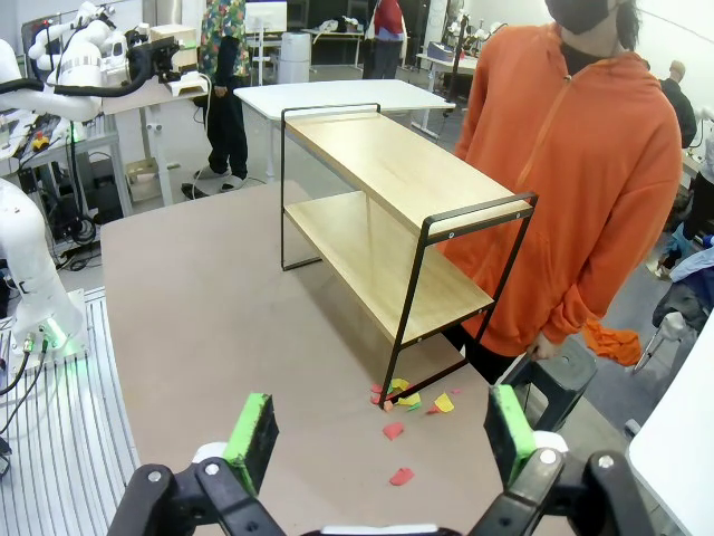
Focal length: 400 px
Distance from point (213, 259) to point (29, 176)? In centimetres, please.
174.0 centimeters
Farther one, point (116, 319) or point (403, 220)?
Point (116, 319)
How far into the scene is point (658, 137), counting from the camera? In centimetres, please.
44.7 centimeters
For point (29, 176) and point (405, 478), which is farther from the camera?
Point (29, 176)
What's the distance from my viewpoint to point (387, 395)? In centimetres, please.
61.7 centimeters
Could you tell me how far apart point (387, 395) and point (403, 220) really are? In centimetres, please.
29.7 centimeters
If I'm looking through this camera, how far away is point (213, 259)? In centimetres, please.
89.5 centimeters
